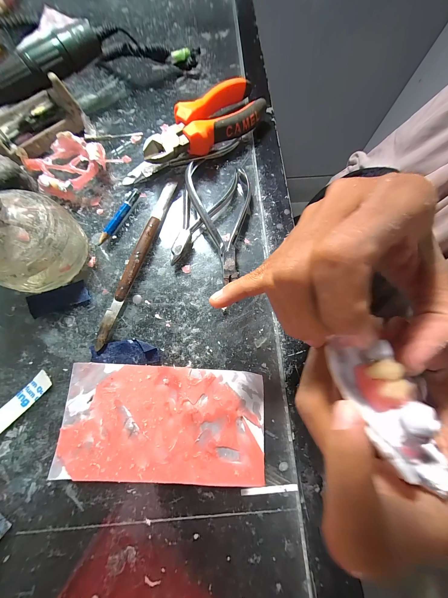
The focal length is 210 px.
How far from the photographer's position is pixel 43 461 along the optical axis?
14.9 cm

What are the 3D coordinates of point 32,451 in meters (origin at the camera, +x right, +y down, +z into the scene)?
(-0.137, 0.109, 0.151)

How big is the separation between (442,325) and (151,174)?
24.8cm

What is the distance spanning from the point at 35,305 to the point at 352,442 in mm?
232

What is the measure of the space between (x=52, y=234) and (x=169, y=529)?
0.220m

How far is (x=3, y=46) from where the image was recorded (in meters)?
0.283

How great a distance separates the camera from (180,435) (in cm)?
15.3

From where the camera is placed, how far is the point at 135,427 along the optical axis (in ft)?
0.508

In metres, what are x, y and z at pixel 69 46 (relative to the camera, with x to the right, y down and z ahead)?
(-0.150, -0.245, 0.205)

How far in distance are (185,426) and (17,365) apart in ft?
0.467

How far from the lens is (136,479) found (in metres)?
0.145

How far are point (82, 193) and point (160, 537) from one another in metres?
0.294

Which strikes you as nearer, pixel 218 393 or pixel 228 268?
pixel 218 393

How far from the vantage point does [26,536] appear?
0.138 metres

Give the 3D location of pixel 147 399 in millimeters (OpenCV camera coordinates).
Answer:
(-58, 76, 159)

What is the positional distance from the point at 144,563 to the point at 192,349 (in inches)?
5.29

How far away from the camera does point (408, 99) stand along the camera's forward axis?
660 mm

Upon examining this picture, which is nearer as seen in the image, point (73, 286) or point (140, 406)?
point (140, 406)

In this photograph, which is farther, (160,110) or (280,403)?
(160,110)

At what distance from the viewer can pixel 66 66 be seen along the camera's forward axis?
21.5cm

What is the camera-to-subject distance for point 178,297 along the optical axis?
19.1 centimetres
